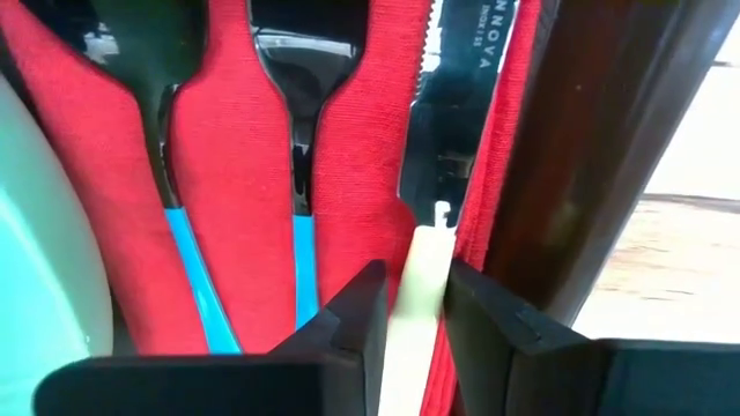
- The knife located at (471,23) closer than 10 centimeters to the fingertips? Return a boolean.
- True
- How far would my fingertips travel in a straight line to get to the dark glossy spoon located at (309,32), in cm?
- 6.9 centimeters
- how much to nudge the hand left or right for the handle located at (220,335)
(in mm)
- Left by 60 millimeters
